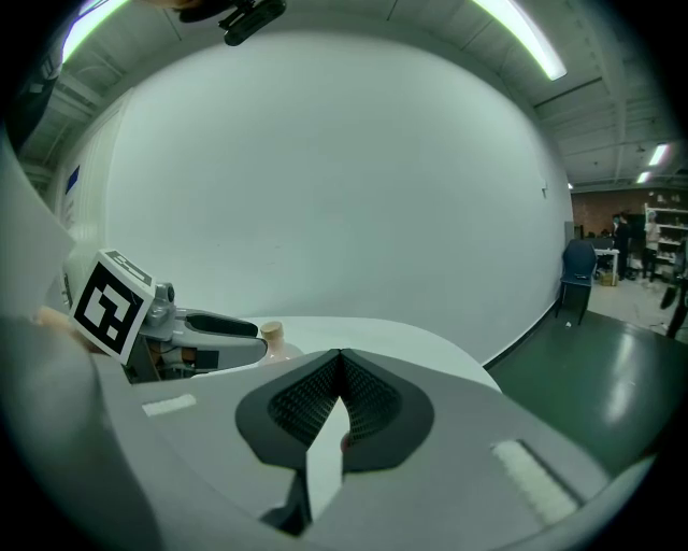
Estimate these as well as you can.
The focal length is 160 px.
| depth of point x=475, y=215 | 0.605 m |
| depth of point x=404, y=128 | 0.498 m |
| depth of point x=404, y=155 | 0.513 m |
